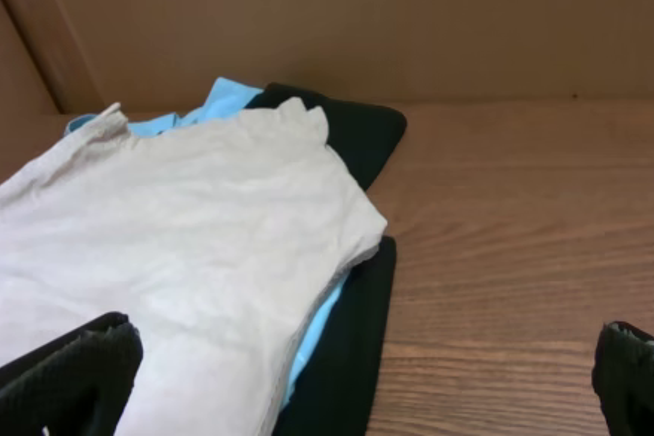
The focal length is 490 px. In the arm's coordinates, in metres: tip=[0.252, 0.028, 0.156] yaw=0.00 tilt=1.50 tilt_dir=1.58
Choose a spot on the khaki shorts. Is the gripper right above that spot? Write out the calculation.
Khaki shorts: at (145, 243)
Going straight down, the gripper lands: below the picture
Error right in the picture ≈ -0.162 m
Error up in the picture ≈ 0.196 m
Picture right, in the arm's axes = (cos(yaw), sin(yaw)) = (cos(0.00), sin(0.00)) = (1.000, 0.000)
Picture up, in the arm's axes = (-sin(yaw), cos(yaw)) = (0.000, 1.000)
Move = error right × picture right + error up × picture up = -0.162 × (1.000, 0.000) + 0.196 × (0.000, 1.000) = (-0.162, 0.196) m
Target = tip + move = (0.252, 0.028) + (-0.162, 0.196) = (0.090, 0.224) m
Length of the move = √((-0.162)² + 0.196²) = 0.254 m
Lined up (within 0.02 m)? 0.254 ≥ 0.02, so no
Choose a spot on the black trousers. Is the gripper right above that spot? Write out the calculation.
Black trousers: at (353, 131)
Going straight down, the gripper lands: below the picture
Error right in the picture ≈ -0.026 m
Error up in the picture ≈ 0.408 m
Picture right, in the arm's axes = (cos(yaw), sin(yaw)) = (cos(0.00), sin(0.00)) = (1.000, 0.000)
Picture up, in the arm's axes = (-sin(yaw), cos(yaw)) = (0.000, 1.000)
Move = error right × picture right + error up × picture up = -0.026 × (1.000, 0.000) + 0.408 × (0.000, 1.000) = (-0.026, 0.408) m
Target = tip + move = (0.252, 0.028) + (-0.026, 0.408) = (0.226, 0.436) m
Length of the move = √((-0.026)² + 0.408²) = 0.409 m
Lined up (within 0.02 m)? 0.409 ≥ 0.02, so no
